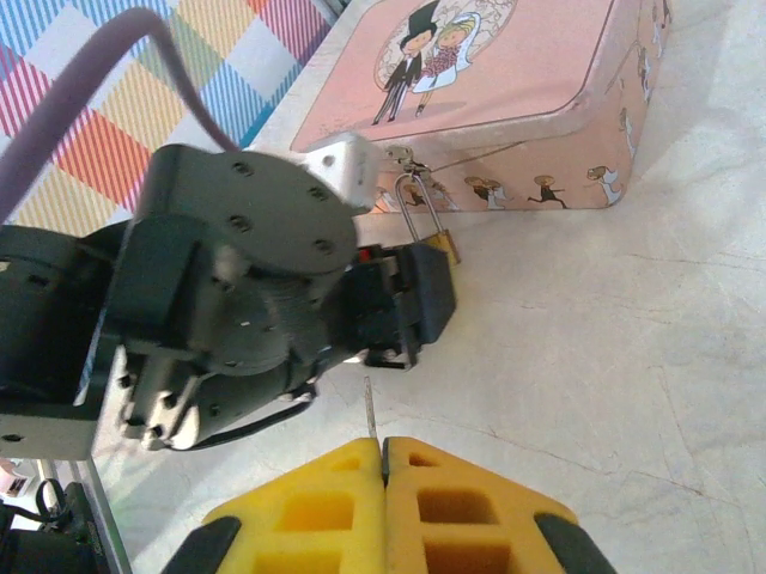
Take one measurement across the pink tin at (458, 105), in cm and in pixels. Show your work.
Physical size ≈ 25.7 cm
Endpoints: (308, 105), (646, 105)
Size in the image = 646 − 308 = 338 px
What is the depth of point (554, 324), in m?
0.27
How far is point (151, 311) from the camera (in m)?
0.15
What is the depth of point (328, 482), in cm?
7.3
